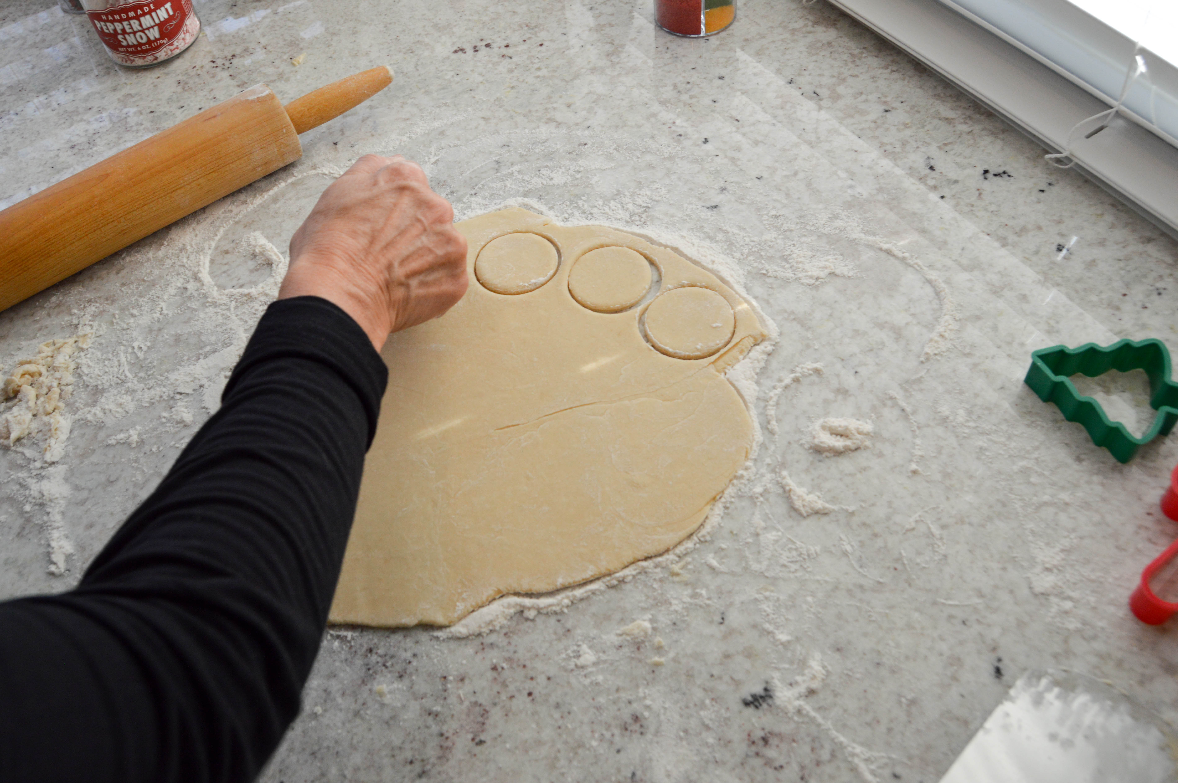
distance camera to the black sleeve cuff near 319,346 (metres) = 0.484
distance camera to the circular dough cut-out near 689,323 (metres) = 0.667
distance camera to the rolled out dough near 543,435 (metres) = 0.615
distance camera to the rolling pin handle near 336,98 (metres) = 0.835
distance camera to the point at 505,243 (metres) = 0.719
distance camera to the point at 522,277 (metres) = 0.695
